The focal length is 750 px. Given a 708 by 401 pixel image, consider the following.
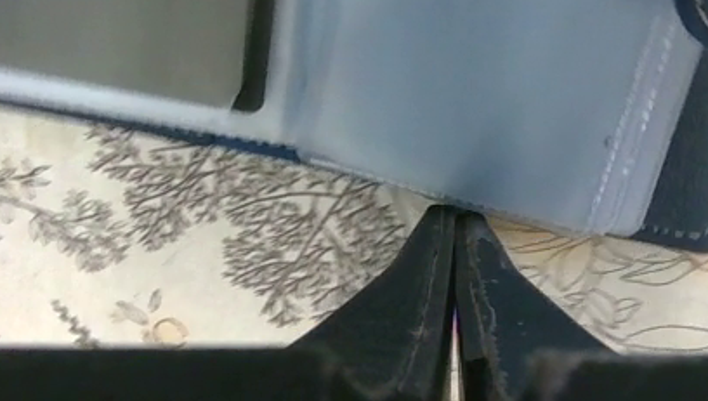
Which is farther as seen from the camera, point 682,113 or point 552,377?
point 682,113

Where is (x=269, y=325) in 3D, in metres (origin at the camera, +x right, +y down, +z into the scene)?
(-0.018, 0.027, 0.172)

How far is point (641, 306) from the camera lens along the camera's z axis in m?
0.148

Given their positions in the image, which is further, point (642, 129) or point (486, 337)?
point (642, 129)

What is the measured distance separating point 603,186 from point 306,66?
0.059m

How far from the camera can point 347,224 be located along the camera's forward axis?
0.158 metres

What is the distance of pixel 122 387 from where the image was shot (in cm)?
3.5

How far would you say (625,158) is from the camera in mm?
130

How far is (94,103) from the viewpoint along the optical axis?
0.494ft

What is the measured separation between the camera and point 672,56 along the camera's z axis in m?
0.122

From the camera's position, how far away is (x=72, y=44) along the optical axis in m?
0.146

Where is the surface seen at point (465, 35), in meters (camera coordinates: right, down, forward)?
(0.020, -0.029, 0.129)

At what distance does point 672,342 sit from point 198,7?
11.4cm

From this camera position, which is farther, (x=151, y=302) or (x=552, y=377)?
(x=151, y=302)

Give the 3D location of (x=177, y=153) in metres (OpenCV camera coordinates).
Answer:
(-0.036, -0.010, 0.163)

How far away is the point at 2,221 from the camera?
0.591 feet

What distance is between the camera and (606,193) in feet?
0.436

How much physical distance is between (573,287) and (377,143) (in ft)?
0.165

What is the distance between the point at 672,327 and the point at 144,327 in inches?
4.54

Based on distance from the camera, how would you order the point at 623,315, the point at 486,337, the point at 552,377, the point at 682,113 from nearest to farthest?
the point at 552,377
the point at 486,337
the point at 682,113
the point at 623,315

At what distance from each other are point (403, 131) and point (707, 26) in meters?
0.056

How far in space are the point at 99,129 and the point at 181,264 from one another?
34 millimetres

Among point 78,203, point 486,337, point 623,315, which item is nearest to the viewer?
point 486,337
